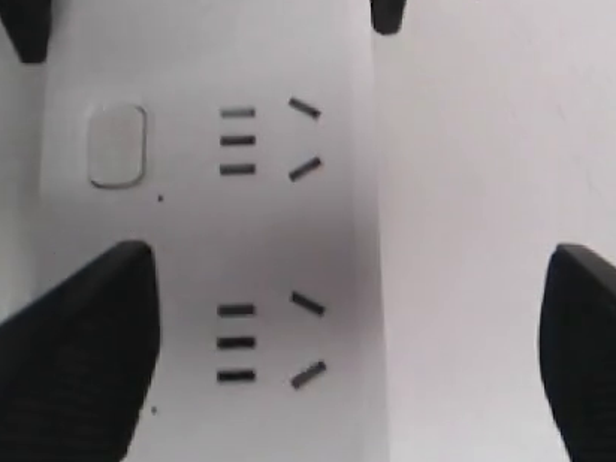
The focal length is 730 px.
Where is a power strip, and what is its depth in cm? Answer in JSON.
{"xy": [208, 120], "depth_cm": 15.7}
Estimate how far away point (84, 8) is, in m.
0.163
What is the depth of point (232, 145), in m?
0.156
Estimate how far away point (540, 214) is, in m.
0.182
